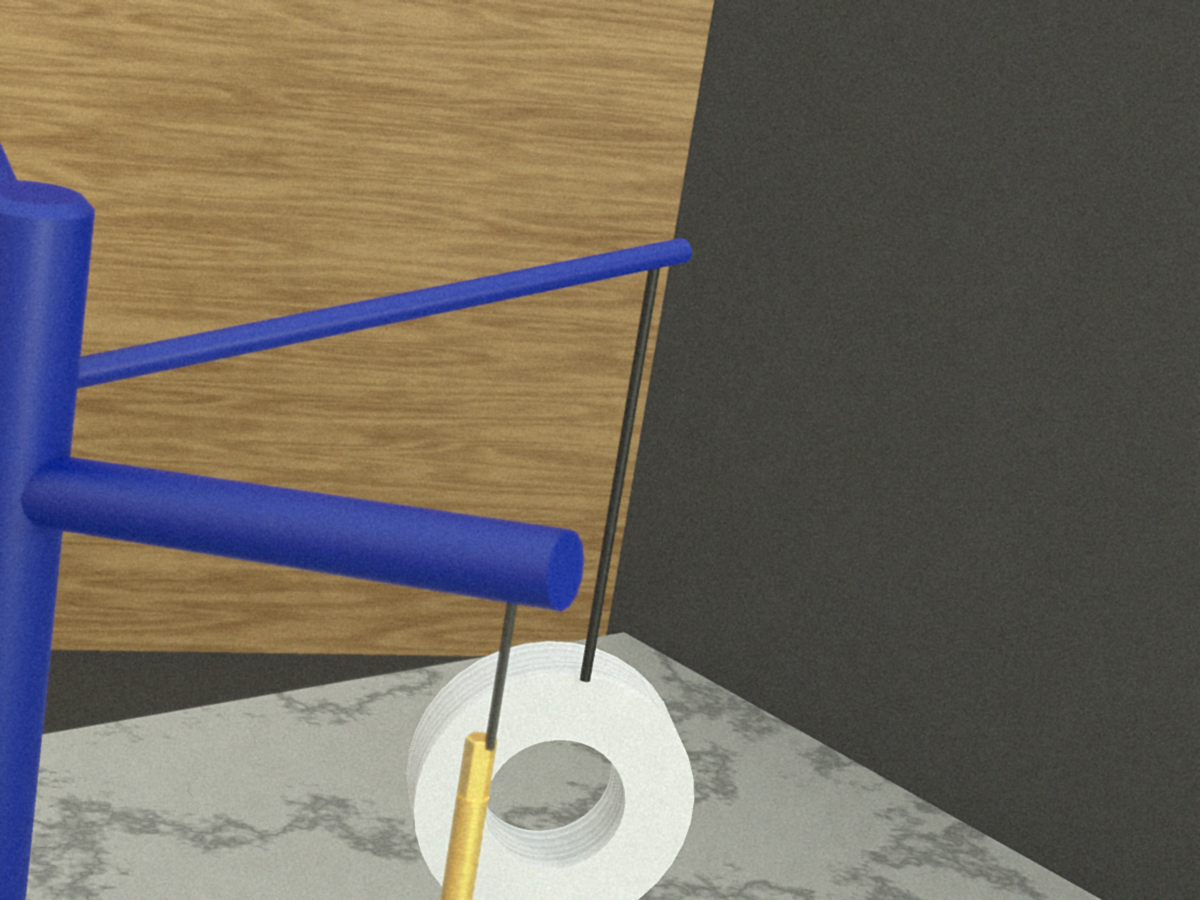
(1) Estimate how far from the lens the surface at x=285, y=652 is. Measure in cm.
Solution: 278 cm
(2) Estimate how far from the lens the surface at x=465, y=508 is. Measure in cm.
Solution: 280 cm
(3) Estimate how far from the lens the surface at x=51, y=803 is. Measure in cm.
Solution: 96 cm
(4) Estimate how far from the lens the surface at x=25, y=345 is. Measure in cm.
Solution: 41 cm
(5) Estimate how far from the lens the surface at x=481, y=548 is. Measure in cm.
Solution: 38 cm
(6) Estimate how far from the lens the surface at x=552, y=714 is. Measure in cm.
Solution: 56 cm
